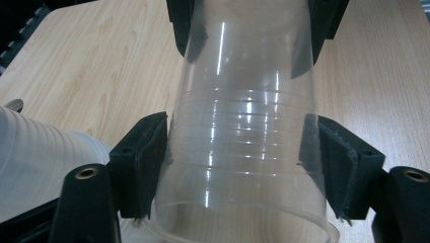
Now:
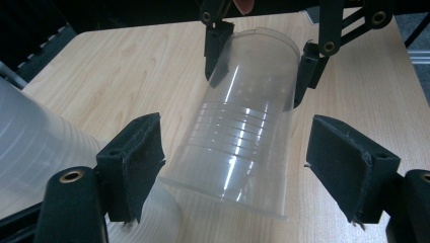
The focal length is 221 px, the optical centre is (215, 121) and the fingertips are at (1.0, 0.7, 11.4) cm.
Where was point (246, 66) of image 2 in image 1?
[232, 24]
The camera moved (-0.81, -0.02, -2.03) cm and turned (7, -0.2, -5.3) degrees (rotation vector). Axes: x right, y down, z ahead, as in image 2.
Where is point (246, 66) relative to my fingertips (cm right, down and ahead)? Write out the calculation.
Match in image 1: (232, 24)
Lens distortion: small
Without the rotation = (232, 24) rotated by (-7, 0.2, 5.3) degrees = (239, 57)
Parallax in y = 57 - 66 = -9 px, too small to triangulate
Depth by eye ≈ 11.6 cm
Right of the camera = (x - centre x) · depth / focal length = (246 - 215) · 11.6 / 221 = 1.6 cm
Down from the camera = (y - centre y) · depth / focal length = (66 - 121) · 11.6 / 221 = -2.9 cm
Offset = (right, down, depth) - fingertips = (1.6, -2.9, 11.6) - (1.0, 0.7, 11.4) = (0.6, -3.6, 0.2) cm
Would closing now pinch that exact spot? no
